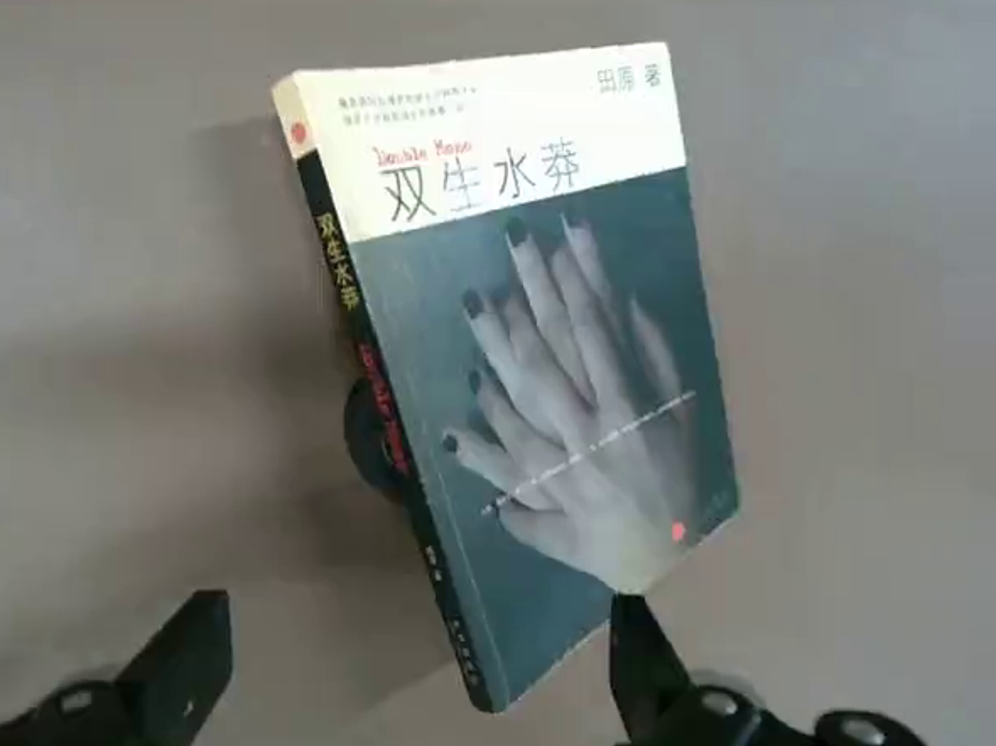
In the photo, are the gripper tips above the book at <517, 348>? no
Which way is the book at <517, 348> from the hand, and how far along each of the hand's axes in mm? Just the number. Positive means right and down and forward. (28, -56, 84)
